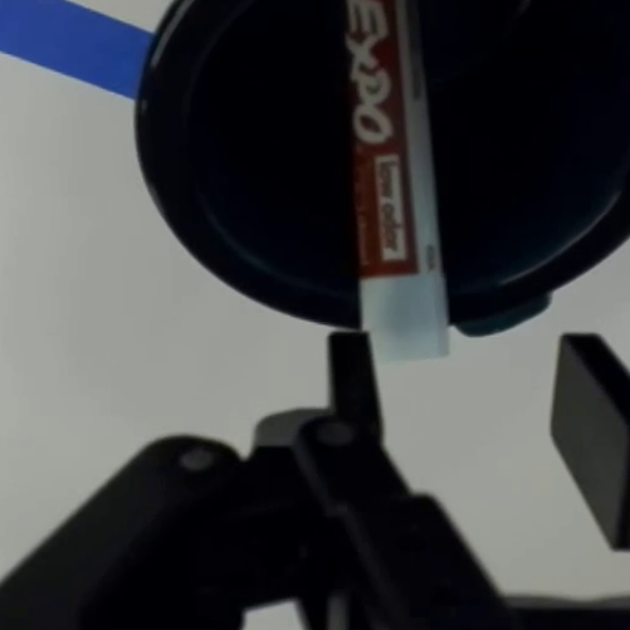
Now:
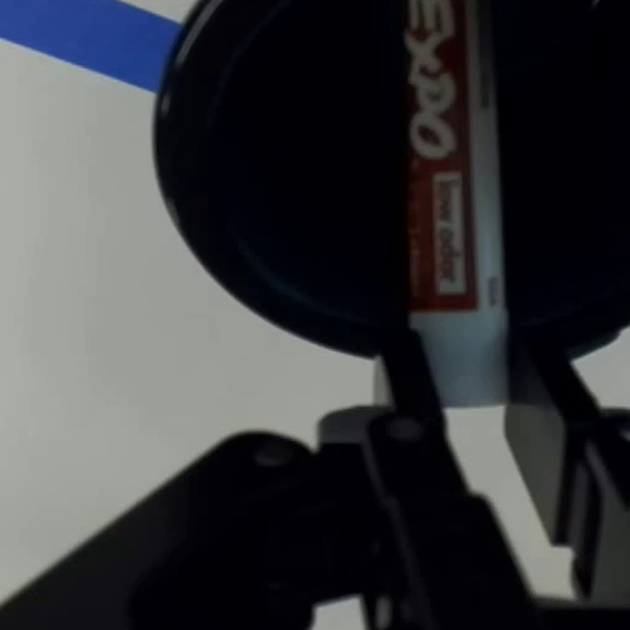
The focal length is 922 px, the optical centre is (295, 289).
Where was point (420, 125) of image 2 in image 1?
[362, 115]
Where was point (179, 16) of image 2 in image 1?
[153, 18]
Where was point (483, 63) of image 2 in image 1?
[414, 60]
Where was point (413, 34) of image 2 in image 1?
[352, 36]
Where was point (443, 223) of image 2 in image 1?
[385, 199]
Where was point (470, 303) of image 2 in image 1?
[411, 268]
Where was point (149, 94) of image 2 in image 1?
[122, 95]
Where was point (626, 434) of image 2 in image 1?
on the gripper
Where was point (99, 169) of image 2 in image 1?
[70, 167]
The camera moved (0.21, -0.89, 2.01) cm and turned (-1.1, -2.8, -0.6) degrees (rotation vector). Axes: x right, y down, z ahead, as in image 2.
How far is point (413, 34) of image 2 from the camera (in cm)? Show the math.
Match in image 1: (352, 36)
Lens distortion: small
With the camera's turn undone = (352, 36) rotated by (1.1, 2.8, 0.6) degrees = (401, 17)
Shift in y = 17 - 34 = -17 px
Pixels from centre = 17 - 289 = -272 px
Depth = (focal length * move down - pixels from centre * move ahead) / shift = (922 * (-0.89) - (-272) * 2.01) / (-17) = (-820.58 - (-546.72)) / (-17) = -273.86 / (-17) = 16.1 cm
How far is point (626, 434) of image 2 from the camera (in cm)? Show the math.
Match in image 1: it moves with the camera, so can't triangulate
Estimated depth ~ 12.6 cm
